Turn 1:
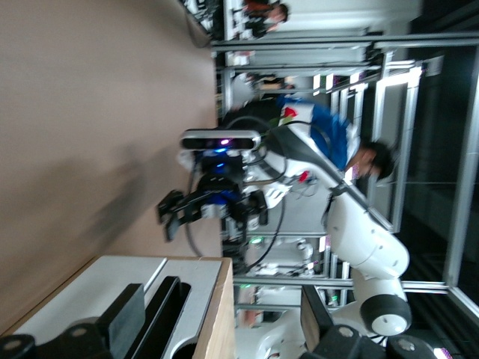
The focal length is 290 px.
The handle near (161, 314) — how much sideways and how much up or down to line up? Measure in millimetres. Left by 67 mm, then down by 73 mm.
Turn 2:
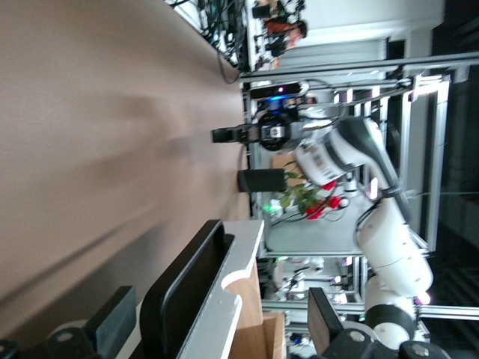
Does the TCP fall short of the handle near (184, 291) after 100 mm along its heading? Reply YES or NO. NO.
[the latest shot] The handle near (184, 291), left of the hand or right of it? Left.
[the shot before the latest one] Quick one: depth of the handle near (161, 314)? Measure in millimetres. 275 mm.
